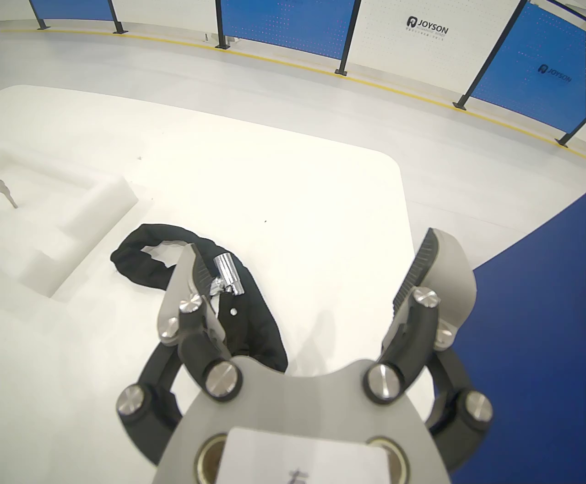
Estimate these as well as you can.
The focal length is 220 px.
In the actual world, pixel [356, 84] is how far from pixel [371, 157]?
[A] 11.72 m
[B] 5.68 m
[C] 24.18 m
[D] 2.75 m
D
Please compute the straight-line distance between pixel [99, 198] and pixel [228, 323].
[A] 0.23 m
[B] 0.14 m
A
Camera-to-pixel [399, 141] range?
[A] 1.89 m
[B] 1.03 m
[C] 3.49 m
A
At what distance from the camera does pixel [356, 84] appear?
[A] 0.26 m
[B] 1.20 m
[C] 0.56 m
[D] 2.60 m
D
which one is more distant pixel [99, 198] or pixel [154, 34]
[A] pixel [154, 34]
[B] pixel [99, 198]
A
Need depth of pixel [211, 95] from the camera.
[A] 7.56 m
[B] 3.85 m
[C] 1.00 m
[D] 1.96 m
D
